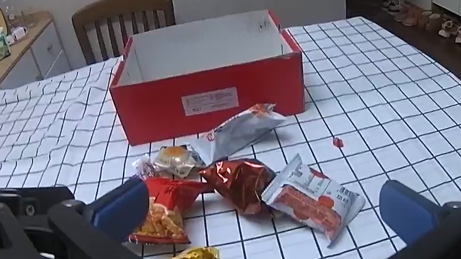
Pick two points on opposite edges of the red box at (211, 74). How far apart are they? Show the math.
Physical size ≈ 27.3 cm
Endpoints: (111, 94), (301, 57)
Size in pixels = √((301 − 111)² + (94 − 57)²) = 194 px
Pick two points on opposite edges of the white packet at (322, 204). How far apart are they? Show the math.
Physical size ≈ 9.4 cm
Endpoints: (277, 175), (349, 222)
Size in pixels = √((349 − 277)² + (222 − 175)²) = 86 px
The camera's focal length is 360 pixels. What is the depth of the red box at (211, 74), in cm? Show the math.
Distance = focal length × physical size / size in pixels = 360 × 27.3 / 194 = 50.7 cm
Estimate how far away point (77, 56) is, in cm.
136.3
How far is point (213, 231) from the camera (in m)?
0.376
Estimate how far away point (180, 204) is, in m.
0.364
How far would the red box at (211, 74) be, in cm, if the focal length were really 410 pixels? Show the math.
Distance = focal length × physical size / size in pixels = 410 × 27.3 / 194 = 57.7 cm
